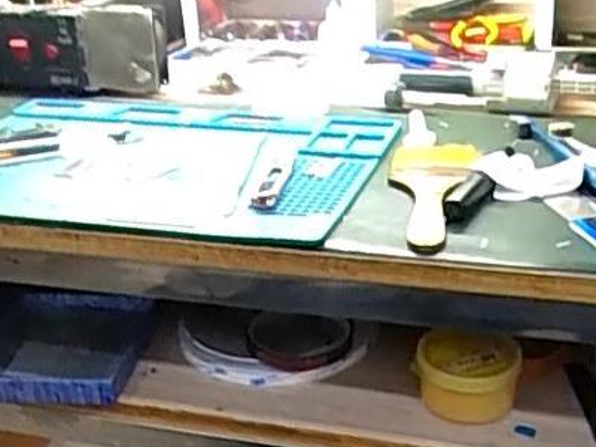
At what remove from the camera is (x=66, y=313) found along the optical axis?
0.762m

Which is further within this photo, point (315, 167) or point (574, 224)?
point (315, 167)

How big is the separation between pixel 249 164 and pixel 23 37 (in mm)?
333

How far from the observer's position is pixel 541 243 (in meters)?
0.519

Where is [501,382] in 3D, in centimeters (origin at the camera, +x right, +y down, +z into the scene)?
(14.3, 11.2, 58.0)

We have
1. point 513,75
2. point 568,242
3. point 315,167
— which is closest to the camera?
point 568,242

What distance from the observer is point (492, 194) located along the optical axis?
593 mm

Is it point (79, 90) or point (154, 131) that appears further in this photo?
point (79, 90)

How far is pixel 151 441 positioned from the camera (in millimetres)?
653

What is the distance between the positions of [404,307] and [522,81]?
1.026ft

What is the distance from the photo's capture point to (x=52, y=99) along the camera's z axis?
0.849 m

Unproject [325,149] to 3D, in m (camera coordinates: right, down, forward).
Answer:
(0.023, -0.060, 0.684)

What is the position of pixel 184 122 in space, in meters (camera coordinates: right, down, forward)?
(-0.104, -0.092, 0.779)

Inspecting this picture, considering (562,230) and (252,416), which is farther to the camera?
(252,416)

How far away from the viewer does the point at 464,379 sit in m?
0.580

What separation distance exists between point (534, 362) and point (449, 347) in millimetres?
83

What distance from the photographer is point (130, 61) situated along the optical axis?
0.861m

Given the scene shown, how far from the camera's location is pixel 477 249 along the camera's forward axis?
52.3 cm

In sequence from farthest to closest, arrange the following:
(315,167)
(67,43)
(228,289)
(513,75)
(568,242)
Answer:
(67,43), (513,75), (315,167), (228,289), (568,242)

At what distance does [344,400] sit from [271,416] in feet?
0.189

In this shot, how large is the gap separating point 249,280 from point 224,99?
327mm

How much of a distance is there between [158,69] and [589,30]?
1.605ft

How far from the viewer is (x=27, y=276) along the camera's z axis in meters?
0.623
